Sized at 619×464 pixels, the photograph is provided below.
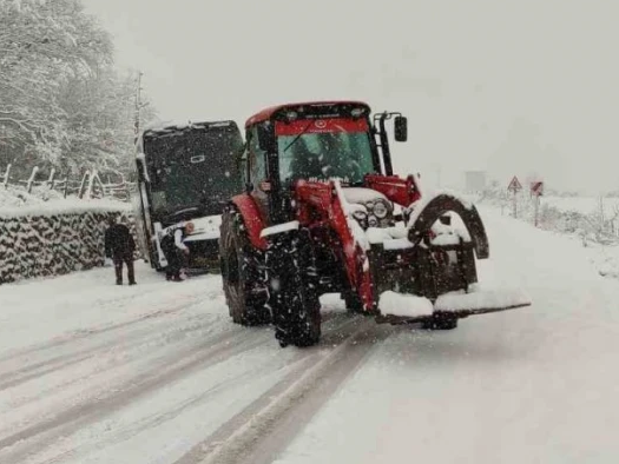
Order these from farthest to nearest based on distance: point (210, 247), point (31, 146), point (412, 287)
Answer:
point (31, 146) → point (210, 247) → point (412, 287)

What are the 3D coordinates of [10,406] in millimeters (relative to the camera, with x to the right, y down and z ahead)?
(-2127, 1247, 5178)

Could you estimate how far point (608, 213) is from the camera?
1151 inches

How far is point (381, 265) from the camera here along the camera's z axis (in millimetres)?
5791

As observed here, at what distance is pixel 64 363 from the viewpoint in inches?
266

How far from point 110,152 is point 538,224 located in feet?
53.7

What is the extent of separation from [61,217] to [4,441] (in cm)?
1322

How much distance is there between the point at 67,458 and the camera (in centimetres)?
390

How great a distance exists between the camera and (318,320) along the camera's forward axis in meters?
6.69

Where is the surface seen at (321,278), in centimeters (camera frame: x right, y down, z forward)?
(11, 43, 673)

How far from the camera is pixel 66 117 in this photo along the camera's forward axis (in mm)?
27549

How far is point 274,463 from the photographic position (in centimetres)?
363

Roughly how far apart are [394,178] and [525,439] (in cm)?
382

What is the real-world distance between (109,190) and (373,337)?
2123 centimetres

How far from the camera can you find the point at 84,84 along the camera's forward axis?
29.3m

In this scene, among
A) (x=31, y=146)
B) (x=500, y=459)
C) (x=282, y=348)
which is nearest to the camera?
(x=500, y=459)

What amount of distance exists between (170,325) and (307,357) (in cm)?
294

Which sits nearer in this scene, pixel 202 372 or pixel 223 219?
pixel 202 372

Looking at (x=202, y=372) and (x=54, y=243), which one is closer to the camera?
(x=202, y=372)

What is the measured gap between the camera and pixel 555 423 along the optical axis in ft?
13.3

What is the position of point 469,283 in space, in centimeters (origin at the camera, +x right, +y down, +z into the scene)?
(131, 42, 595)

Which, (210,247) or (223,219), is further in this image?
(210,247)

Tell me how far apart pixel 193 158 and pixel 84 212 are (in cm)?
423
